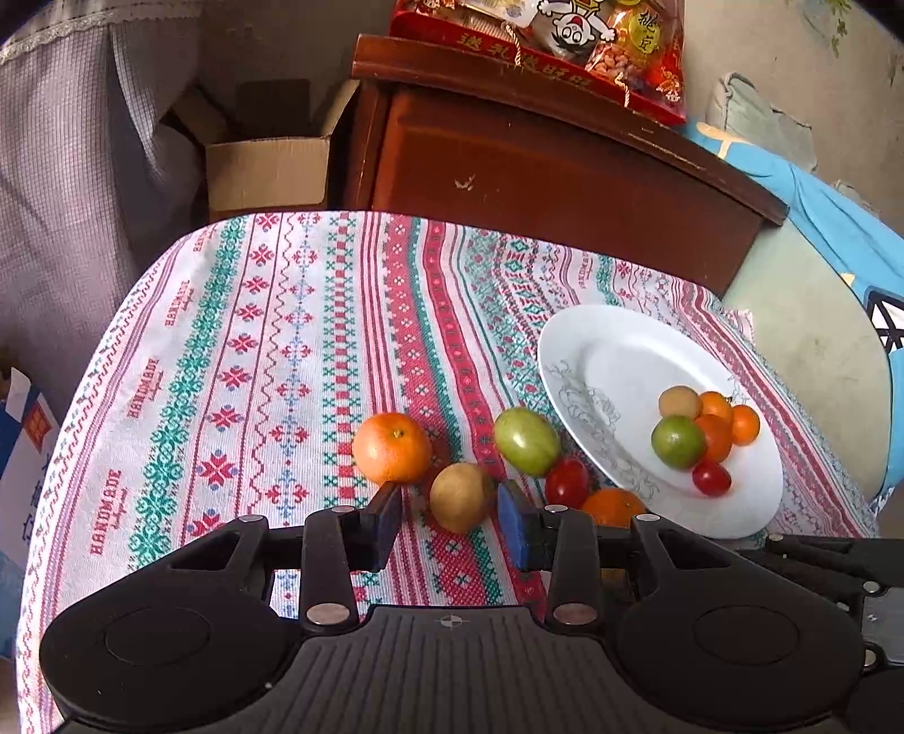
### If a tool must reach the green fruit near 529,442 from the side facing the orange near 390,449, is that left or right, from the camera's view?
left

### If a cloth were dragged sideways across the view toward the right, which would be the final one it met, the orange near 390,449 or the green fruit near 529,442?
the green fruit

